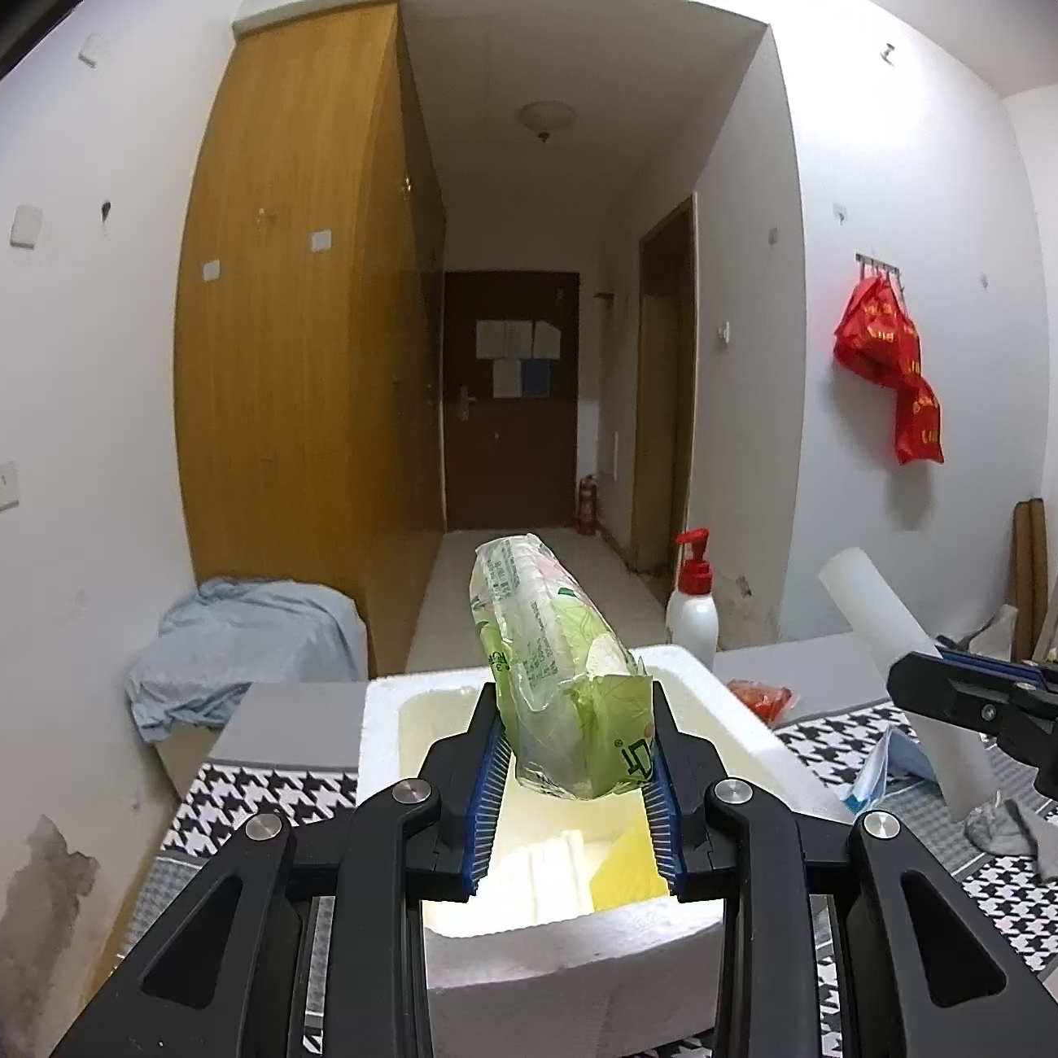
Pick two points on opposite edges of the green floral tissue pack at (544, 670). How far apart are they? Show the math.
Actual size ≈ 3.1 cm
Endpoints: (494, 683), (627, 650)
Size in the image = √((627 − 494)² + (683 − 650)²) = 137 px
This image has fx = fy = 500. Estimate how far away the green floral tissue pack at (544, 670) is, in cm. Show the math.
Depth = focal length × actual size / size in the image = 500 × 3.1 / 137 = 11.3 cm
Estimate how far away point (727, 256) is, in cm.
159.5
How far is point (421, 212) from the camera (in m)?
2.03
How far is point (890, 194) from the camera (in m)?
1.09
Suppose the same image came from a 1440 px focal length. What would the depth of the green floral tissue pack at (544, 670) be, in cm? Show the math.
Depth = focal length × actual size / size in the image = 1440 × 3.1 / 137 = 32.6 cm
